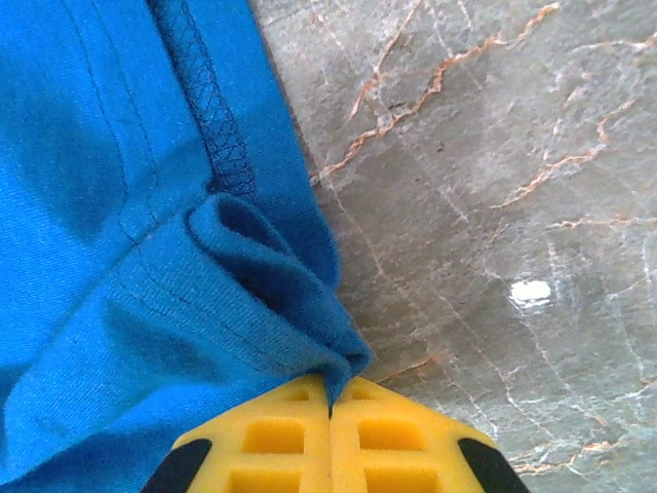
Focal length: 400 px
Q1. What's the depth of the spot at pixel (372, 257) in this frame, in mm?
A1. around 85 mm

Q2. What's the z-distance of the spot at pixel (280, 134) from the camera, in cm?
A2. around 7.8 cm

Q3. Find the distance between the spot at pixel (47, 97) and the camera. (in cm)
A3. around 8.1 cm

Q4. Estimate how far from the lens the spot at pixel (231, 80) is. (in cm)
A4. around 7.7 cm

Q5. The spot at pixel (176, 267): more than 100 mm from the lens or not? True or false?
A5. false

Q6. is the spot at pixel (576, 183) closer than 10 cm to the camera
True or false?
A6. true

